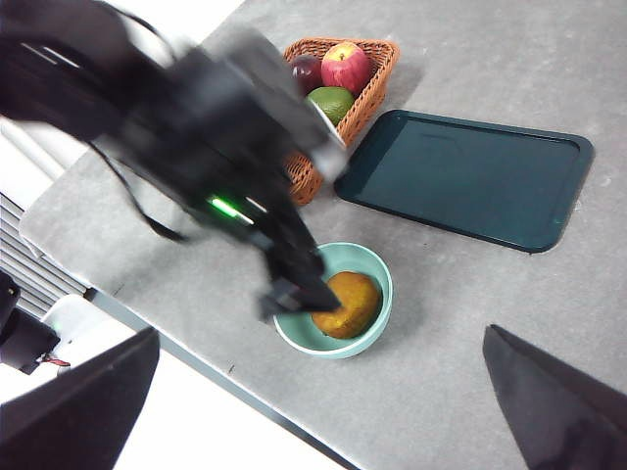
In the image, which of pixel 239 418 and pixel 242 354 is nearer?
pixel 239 418

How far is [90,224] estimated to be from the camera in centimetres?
69.3

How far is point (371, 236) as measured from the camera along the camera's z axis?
1.696ft

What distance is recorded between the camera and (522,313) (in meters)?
0.412

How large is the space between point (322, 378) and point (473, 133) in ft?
1.145

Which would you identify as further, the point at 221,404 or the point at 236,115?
the point at 221,404

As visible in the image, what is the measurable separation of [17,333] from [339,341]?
0.385 m

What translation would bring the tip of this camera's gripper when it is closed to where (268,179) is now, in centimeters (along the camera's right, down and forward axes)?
(-3.5, -6.5, 16.6)

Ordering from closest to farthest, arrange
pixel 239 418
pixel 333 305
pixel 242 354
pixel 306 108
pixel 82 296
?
pixel 306 108
pixel 333 305
pixel 239 418
pixel 242 354
pixel 82 296

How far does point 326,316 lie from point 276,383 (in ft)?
0.295

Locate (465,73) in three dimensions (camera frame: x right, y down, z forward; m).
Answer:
(0.205, -0.227, 0.629)

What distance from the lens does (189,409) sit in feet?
1.516

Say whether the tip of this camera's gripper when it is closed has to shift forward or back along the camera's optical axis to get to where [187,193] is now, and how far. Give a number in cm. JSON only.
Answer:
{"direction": "forward", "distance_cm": 15.7}

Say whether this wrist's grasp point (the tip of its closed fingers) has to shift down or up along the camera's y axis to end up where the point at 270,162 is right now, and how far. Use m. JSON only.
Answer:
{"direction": "up", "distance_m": 0.076}

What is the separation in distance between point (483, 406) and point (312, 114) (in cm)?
28.3

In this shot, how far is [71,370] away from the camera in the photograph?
0.316 ft

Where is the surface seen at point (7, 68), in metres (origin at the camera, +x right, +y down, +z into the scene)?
(-0.168, -0.089, 0.236)

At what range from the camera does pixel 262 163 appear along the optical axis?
0.915ft

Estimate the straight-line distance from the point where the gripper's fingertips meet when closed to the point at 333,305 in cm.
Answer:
24.5

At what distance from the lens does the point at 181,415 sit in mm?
461

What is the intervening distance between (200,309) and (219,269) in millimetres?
56

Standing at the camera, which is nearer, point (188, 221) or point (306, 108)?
point (306, 108)

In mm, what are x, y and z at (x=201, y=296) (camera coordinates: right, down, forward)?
(-147, 77, 543)

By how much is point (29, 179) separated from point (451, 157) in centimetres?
137.3

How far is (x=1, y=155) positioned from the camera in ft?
4.293

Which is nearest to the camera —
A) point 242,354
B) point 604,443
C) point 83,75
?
point 604,443

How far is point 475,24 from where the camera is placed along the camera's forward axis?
687 millimetres
